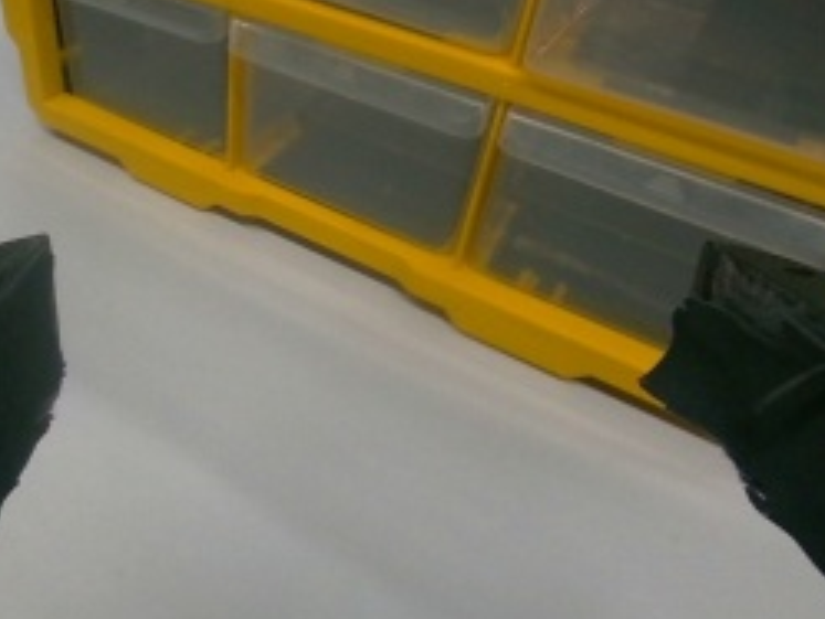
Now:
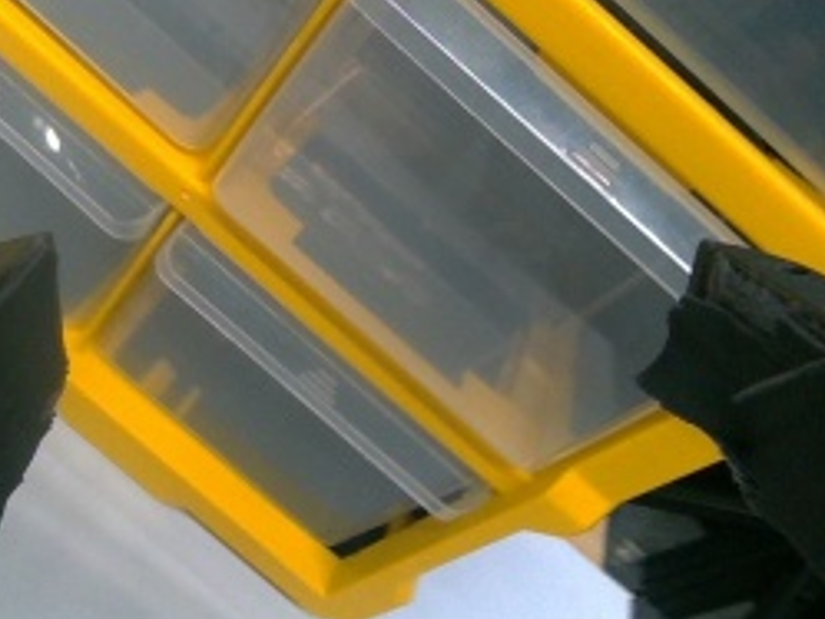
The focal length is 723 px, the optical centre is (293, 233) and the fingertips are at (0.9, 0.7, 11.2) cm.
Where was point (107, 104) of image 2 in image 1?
[428, 45]
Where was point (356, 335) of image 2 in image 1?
[682, 132]
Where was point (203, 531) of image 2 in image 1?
[606, 395]
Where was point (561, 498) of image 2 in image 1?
out of view
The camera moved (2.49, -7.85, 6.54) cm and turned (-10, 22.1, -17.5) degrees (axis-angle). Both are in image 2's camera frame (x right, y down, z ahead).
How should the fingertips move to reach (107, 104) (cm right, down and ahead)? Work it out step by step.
Match in image 1: (428, 45)
Lens distortion: small
Corrected for the turn = (428, 45) rotated by (10, -22.1, 17.5) degrees = (223, -84)
Parallax in y = -84 - 104 = -188 px
Pixels from centre = -84 - 233 = -317 px
Depth = (focal length * move down - pixels from centre * move ahead) / parallax = (723 * (-7.85) - (-317) * 6.54) / (-188) = (-5675.55 - (-2073.18)) / (-188) = -3602.37 / (-188) = 19.2 cm
Right of the camera = (x - centre x) * depth / focal length = (107 - 293) * 19.2 / 723 = -4.9 cm
Down from the camera = (y - centre y) * depth / focal length = (104 - 233) * 19.2 / 723 = -3.4 cm
From the fingertips = (right, down, depth) - fingertips = (-4.9, -3.4, 19.2) - (0.9, 0.7, 11.2) = (-5.8, -4.1, 8.0) cm
Would the fingertips close on that exact spot? no
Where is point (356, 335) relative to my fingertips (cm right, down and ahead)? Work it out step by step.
Match in image 1: (682, 132)
Lens distortion: small
Corrected for the turn = (682, 132) rotated by (10, -22.1, 17.5) degrees = (409, 92)
Parallax in y = 92 - 335 = -243 px
Pixels from centre = 92 - 233 = -141 px
Depth = (focal length * move down - pixels from centre * move ahead) / parallax = (723 * (-7.85) - (-141) * 6.54) / (-243) = (-5675.55 - (-922.14)) / (-243) = -4753.41 / (-243) = 19.6 cm
Right of the camera = (x - centre x) * depth / focal length = (356 - 293) * 19.6 / 723 = 1.7 cm
Down from the camera = (y - centre y) * depth / focal length = (335 - 233) * 19.6 / 723 = 2.8 cm
From the fingertips = (right, down, depth) - fingertips = (1.7, 2.8, 19.6) - (0.9, 0.7, 11.2) = (0.8, 2.1, 8.4) cm
Would the fingertips close on that exact spot? no
